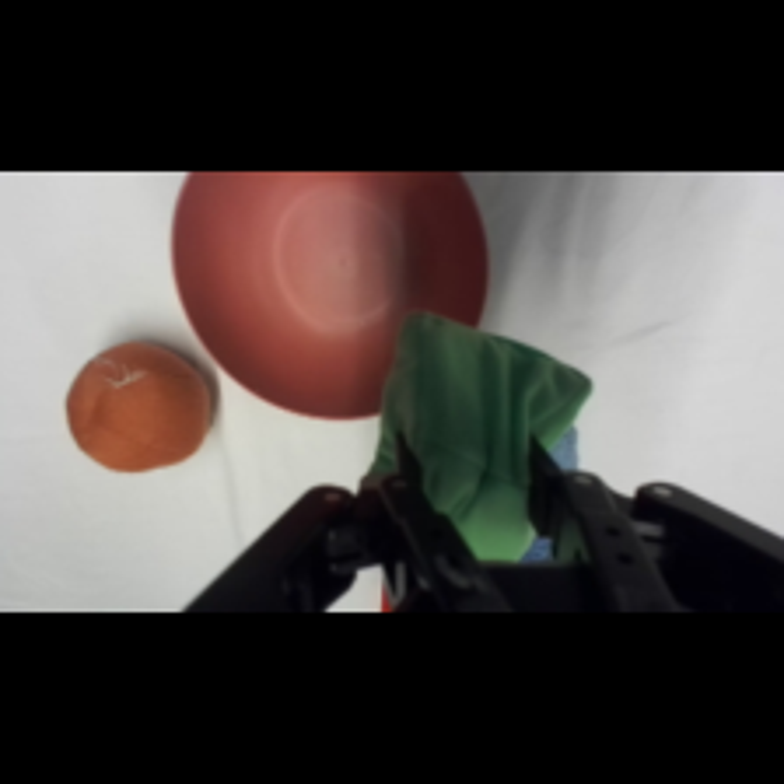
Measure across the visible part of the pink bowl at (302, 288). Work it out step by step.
True span ≈ 17.4 cm
Edge pixels: (183, 295), (484, 295)
Span in pixels = 484 - 183 = 301 px
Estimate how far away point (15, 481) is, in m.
0.387
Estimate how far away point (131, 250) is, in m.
0.292
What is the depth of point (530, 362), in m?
0.149
